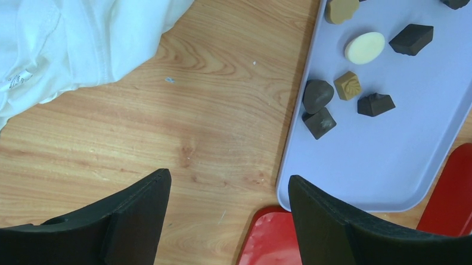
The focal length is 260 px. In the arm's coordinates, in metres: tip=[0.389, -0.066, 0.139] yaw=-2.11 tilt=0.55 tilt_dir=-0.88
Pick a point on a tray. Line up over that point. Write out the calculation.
Tray: at (390, 167)
Spot straight below the gripper: (206, 121)
Error right in the picture ≈ 0.239 m
Error up in the picture ≈ -0.070 m
Picture right, in the arm's axes = (cos(yaw), sin(yaw)) = (cos(-2.11), sin(-2.11)) = (-0.513, -0.858)
Picture up, in the arm's axes = (-sin(yaw), cos(yaw)) = (0.858, -0.513)
Move = error right × picture right + error up × picture up = 0.239 × (-0.513, -0.858) + (-0.070) × (0.858, -0.513) = (-0.183, -0.169) m
New position = tip + move = (0.389, -0.066) + (-0.183, -0.169) = (0.206, -0.235) m
Length of the move = √((-0.183)² + (-0.169)²) = 0.249 m
Lined up before the move (within 0.02 m)? 0.249 ≥ 0.02, so no
